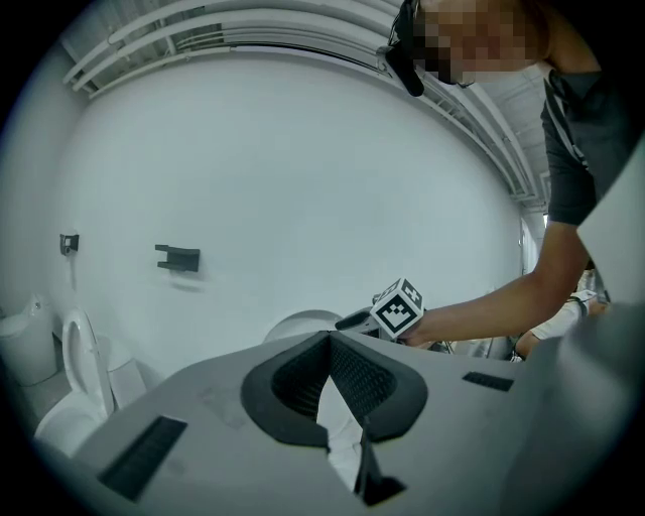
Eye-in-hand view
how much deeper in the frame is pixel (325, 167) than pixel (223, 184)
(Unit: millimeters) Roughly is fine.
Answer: Approx. 117 millimetres.
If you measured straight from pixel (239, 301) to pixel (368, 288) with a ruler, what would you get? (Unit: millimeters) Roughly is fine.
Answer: Approx. 587 millimetres.
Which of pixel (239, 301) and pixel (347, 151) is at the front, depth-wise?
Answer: Pixel (239, 301).
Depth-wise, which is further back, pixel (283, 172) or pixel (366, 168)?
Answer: Pixel (366, 168).
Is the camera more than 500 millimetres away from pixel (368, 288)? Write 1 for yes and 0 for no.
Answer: 1
